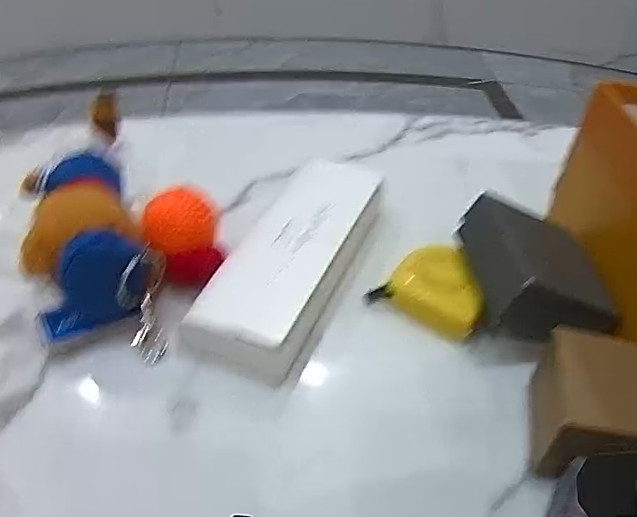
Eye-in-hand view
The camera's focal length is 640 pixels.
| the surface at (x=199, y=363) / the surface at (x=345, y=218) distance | 11.1 cm |
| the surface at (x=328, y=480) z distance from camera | 26.6 cm |
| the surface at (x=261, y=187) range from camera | 42.1 cm |
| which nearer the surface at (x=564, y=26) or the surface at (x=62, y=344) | the surface at (x=62, y=344) |
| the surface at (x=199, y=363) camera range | 31.0 cm |
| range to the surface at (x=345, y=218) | 35.4 cm |
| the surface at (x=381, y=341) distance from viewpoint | 32.7 cm |
